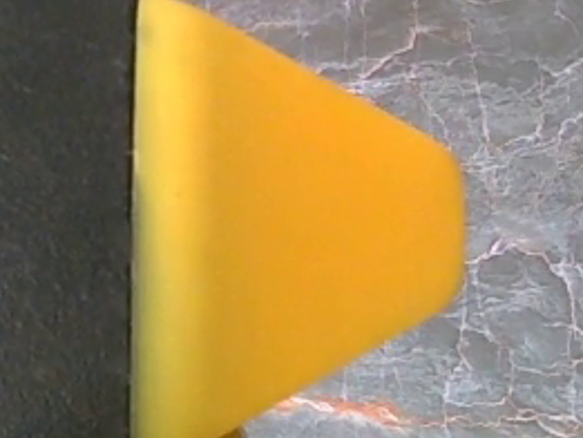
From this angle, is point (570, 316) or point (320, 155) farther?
point (570, 316)

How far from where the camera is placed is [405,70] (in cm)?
22.9

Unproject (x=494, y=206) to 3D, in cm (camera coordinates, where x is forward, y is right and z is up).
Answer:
(21.0, 4.7, 0.3)

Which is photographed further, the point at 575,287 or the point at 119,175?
the point at 575,287

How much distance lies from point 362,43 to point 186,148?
184mm

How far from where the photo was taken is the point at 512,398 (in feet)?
0.668

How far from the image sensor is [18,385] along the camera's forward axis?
6.1cm

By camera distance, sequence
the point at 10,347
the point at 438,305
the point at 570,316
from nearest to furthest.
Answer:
the point at 10,347 → the point at 438,305 → the point at 570,316

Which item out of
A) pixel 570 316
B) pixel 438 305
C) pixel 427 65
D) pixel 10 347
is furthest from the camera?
pixel 427 65

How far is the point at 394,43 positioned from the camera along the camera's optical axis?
23.3 cm

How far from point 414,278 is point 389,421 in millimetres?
151

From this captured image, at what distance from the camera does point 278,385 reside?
68mm

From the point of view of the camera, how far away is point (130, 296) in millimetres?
63

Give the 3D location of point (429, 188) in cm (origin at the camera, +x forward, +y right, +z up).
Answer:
(7.9, 1.2, 0.3)

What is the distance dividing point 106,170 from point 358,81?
0.182m

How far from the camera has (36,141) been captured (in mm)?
61

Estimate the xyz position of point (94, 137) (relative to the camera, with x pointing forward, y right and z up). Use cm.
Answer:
(6.2, -1.4, 0.6)

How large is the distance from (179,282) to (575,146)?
155mm

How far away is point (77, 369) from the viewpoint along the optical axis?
0.062m

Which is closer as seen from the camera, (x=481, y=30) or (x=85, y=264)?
(x=85, y=264)

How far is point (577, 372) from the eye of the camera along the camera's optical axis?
19.5 cm
